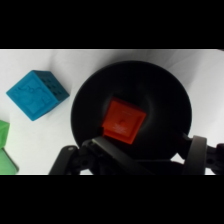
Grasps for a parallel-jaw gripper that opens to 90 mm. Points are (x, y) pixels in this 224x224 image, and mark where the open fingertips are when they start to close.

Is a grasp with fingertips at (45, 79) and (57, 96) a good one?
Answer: No

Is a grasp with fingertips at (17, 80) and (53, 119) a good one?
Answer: Yes

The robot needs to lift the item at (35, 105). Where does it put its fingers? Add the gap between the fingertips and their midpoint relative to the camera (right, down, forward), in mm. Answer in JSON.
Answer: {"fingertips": [[35, 68], [51, 118]], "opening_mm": 87, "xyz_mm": [-117, -32, 207]}

